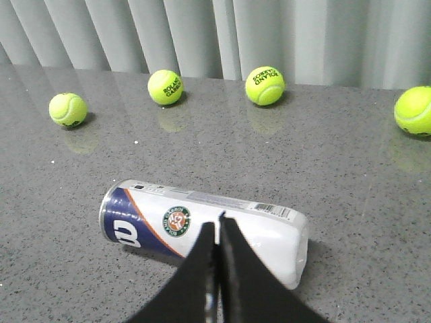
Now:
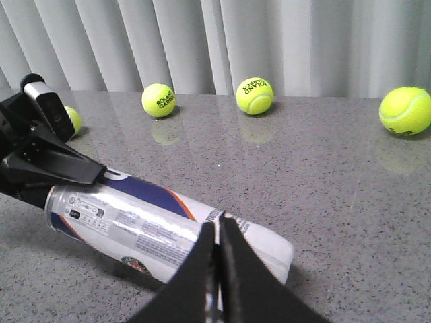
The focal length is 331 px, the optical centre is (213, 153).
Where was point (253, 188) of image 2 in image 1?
[263, 191]
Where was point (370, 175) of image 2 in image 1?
[383, 180]
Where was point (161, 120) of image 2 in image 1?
[169, 108]
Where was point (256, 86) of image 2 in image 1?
[266, 76]
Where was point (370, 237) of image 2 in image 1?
[380, 249]
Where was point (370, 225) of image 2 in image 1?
[381, 236]
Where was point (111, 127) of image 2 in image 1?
[117, 114]
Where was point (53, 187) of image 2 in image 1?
moved
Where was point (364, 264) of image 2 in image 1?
[374, 280]
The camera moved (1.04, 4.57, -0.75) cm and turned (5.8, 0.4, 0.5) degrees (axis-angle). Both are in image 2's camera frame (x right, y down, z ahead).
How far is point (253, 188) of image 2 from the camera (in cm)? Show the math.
Same point in image 1: (263, 191)
Lens distortion: small
Without the rotation = (263, 191) rotated by (-5.8, -0.4, -0.5) degrees = (262, 225)
Shift in y = 225 − 188 = 37 px
Pixels from centre = 225 − 153 = 72 px
Depth = (focal length × move down − pixels from centre × move ahead) ÷ shift = (331 × 4.57 − 72 × (-0.75)) ÷ 37 = (1512.67 − (-54)) ÷ 37 = 1566.67 ÷ 37 = 42.3 cm
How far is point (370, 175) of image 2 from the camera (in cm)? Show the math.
Same point in image 1: (383, 180)
Lens distortion: small
Without the rotation = (383, 180) rotated by (-5.8, -0.4, -0.5) degrees = (383, 212)
Shift in y = 212 − 175 = 37 px
Pixels from centre = 212 − 153 = 59 px
Depth = (focal length × move down − pixels from centre × move ahead) ÷ shift = (331 × 4.57 − 59 × (-0.75)) ÷ 37 = (1512.67 − (-44.25)) ÷ 37 = 1556.92 ÷ 37 = 42.1 cm
